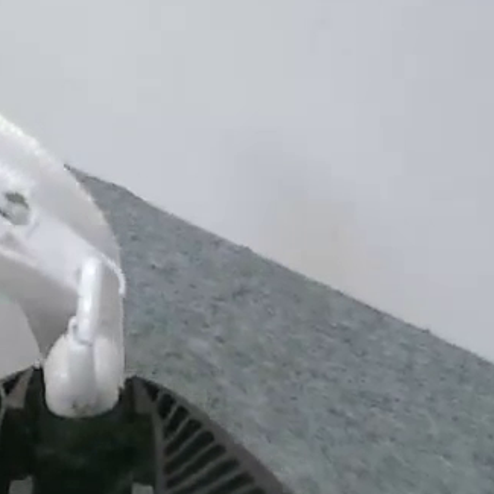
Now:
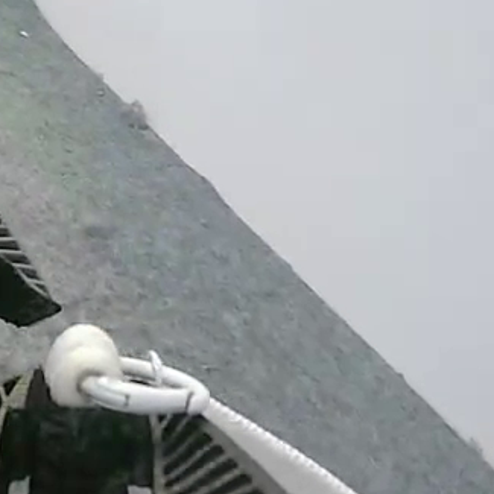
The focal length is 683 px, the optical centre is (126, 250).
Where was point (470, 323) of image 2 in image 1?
[487, 240]
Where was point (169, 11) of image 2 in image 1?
[2, 7]
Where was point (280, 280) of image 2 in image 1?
[244, 270]
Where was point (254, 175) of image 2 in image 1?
[169, 159]
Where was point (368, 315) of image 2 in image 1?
[362, 274]
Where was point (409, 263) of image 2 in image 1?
[387, 195]
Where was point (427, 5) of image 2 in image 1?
out of view
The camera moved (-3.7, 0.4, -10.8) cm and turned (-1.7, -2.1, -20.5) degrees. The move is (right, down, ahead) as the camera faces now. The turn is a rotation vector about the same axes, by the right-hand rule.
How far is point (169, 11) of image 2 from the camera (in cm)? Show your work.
In image 1: (2, 7)
Lens distortion: small
With the camera's turn undone = (2, 7) rotated by (1.7, 2.1, 20.5) degrees = (123, -39)
Disparity in y = -39 - 11 = -50 px
Pixels from centre = -39 - 250 = -289 px
Depth = (focal length · move down - pixels from centre · move ahead) / disparity = (683 · 0.4 - (-289) · (-10.8)) / (-50) = (273.2 - 3121.2) / (-50) = -2848 / (-50) = 57.0 cm
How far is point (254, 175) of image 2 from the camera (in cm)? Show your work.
In image 1: (169, 159)
Lens distortion: small
With the camera's turn undone = (169, 159) rotated by (1.7, 2.1, 20.5) degrees = (227, 164)
Disparity in x = 227 - 254 = -27 px
Pixels from centre = 227 - 126 = 101 px
Depth = (focal length · move right - pixels from centre · move ahead) / disparity = (683 · (-3.7) - 101 · (-10.8)) / (-27) = (-2527.1 - (-1090.8)) / (-27) = -1436.3 / (-27) = 53.2 cm
